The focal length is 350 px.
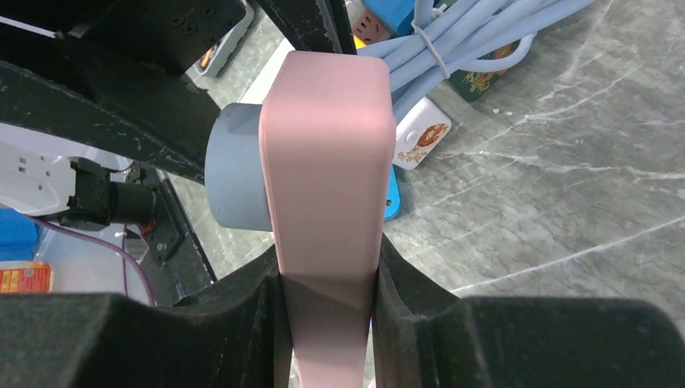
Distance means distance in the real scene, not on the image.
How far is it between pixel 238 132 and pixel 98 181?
487 mm

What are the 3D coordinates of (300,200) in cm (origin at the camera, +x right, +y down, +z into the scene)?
(-1.0, 0.2, 7.7)

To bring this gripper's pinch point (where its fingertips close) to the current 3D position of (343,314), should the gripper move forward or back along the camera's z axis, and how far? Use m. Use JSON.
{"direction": "back", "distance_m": 0.042}

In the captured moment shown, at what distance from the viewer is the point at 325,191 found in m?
0.075

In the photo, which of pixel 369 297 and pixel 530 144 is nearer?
pixel 369 297

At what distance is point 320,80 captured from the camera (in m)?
0.079

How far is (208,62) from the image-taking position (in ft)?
1.650

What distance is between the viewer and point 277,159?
0.070 m

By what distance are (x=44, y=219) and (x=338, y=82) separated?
0.514 meters

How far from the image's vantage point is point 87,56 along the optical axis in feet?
0.328

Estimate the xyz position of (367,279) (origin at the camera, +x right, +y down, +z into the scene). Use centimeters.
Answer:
(0.5, 2.4, 9.6)

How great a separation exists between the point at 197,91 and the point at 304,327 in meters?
0.102

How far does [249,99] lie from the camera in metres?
0.460

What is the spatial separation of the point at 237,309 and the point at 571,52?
0.982 feet

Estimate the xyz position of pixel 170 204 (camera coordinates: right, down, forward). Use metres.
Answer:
(-0.268, 0.019, 0.526)

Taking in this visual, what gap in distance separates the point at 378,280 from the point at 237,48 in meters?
0.488

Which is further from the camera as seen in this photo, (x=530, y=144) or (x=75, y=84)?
(x=530, y=144)

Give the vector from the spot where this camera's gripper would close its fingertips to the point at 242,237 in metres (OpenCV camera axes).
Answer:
(-0.127, 0.037, 0.288)

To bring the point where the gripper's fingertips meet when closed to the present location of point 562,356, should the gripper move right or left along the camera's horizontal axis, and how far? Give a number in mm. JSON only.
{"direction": "right", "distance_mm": 25}

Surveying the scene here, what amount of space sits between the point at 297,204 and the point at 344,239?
15 mm

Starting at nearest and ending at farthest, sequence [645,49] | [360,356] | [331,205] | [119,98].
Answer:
[331,205], [119,98], [360,356], [645,49]

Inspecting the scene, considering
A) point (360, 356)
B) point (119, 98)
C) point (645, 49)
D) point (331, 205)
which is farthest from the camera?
point (645, 49)

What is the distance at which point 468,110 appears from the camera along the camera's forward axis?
0.983ft

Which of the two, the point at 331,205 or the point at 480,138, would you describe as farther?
the point at 480,138

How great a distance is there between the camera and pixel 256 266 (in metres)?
0.100

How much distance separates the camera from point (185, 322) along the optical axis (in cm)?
4.7

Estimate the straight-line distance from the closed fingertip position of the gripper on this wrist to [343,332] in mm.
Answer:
45
